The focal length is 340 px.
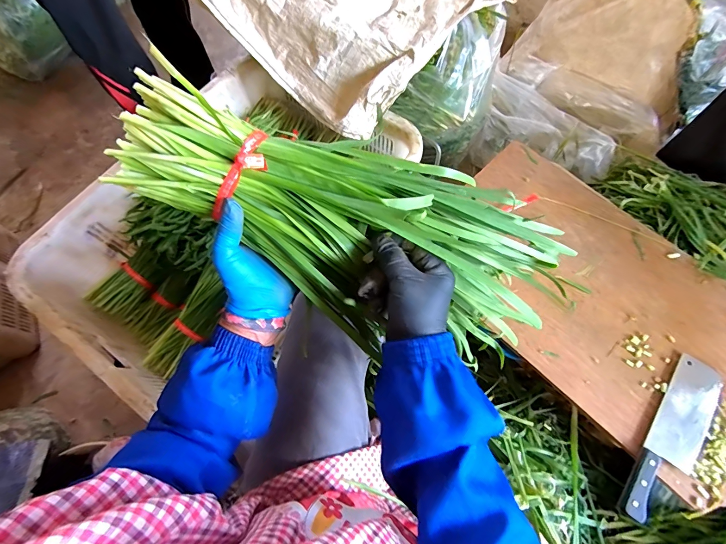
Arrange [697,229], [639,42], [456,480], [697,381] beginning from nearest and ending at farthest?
[456,480]
[697,381]
[697,229]
[639,42]

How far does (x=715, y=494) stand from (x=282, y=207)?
71.2 centimetres

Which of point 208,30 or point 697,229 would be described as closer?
point 697,229

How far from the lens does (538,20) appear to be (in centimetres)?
100.0

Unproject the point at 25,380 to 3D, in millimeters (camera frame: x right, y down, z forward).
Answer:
(-864, 277, 883)

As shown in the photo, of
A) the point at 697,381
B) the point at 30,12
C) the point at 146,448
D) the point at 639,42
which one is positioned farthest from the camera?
the point at 30,12

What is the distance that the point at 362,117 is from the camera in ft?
2.19

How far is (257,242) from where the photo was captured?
1.104 feet

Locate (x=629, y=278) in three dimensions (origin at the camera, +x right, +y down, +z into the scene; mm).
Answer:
(477, 11, 616)

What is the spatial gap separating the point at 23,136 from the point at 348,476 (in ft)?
5.26

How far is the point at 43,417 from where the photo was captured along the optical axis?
75.4 centimetres

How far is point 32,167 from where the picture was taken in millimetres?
1134

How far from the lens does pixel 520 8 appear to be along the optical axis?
51.77 inches

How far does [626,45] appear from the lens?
0.83 metres

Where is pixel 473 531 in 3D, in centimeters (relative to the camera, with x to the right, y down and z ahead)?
(8.2, 19.2, 25.5)

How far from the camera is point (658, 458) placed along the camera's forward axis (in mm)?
501

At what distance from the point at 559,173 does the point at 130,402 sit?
86.7cm

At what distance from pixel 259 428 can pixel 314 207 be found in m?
0.22

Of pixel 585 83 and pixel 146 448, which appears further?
pixel 585 83

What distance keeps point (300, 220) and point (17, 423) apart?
813 mm

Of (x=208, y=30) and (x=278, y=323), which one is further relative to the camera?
(x=208, y=30)

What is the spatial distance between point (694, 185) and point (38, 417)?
153.2 centimetres

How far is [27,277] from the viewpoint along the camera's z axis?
607mm
